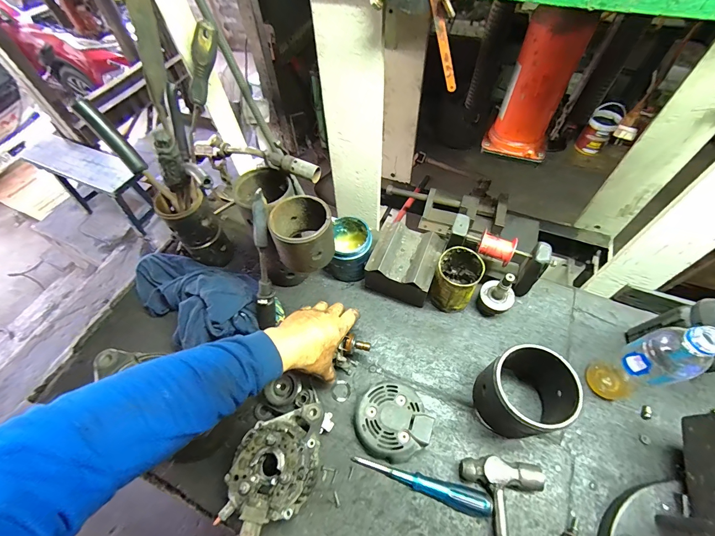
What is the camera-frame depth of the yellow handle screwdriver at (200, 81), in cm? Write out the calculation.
Edges: (213, 25), (191, 158)
Real span parallel to the image plane: about 20.2 cm
Span in the image = sqrt((213 - 191)^2 + (158 - 25)^2) = 135 px
Focal length: about 320 px
Depth = focal length * real span / span in the image = 320 * 20.2 / 135 = 47.9 cm
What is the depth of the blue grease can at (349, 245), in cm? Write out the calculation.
Edges: (354, 217), (344, 281)
Real span parallel to the image plane: about 12.9 cm
Span in the image = sqrt((354 - 344)^2 + (281 - 217)^2) = 65 px
Depth = focal length * real span / span in the image = 320 * 12.9 / 65 = 63.5 cm
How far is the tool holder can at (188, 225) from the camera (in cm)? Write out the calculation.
Edges: (161, 193), (219, 267)
Real span parallel to the image plane: about 18.1 cm
Span in the image = sqrt((219 - 161)^2 + (267 - 193)^2) = 94 px
Depth = focal length * real span / span in the image = 320 * 18.1 / 94 = 61.6 cm
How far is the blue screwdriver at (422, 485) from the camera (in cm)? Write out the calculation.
Edges: (352, 457), (492, 509)
Real span parallel to the image plane: about 21.3 cm
Span in the image = sqrt((492 - 352)^2 + (509 - 457)^2) = 149 px
Depth = focal length * real span / span in the image = 320 * 21.3 / 149 = 45.7 cm
